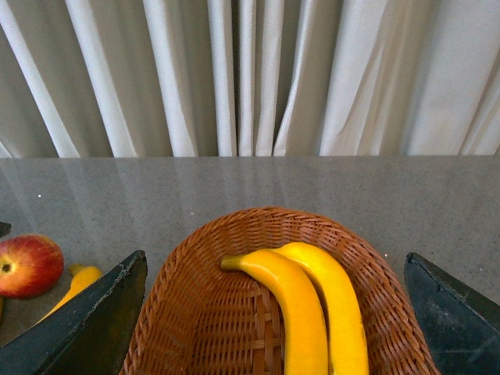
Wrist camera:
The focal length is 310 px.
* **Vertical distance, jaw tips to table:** 9.2 inches.
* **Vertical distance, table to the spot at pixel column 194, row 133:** 1.9 inches.
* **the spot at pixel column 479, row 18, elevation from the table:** 10.2 inches.
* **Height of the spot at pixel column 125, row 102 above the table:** 4.7 inches.
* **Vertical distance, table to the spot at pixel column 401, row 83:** 6.0 inches.
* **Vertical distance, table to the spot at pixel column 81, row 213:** 0.0 inches.
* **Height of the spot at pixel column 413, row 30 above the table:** 9.5 inches.
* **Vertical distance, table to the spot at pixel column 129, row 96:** 5.1 inches.
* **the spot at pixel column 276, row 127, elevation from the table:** 2.5 inches.
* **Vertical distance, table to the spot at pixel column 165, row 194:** 0.0 inches.
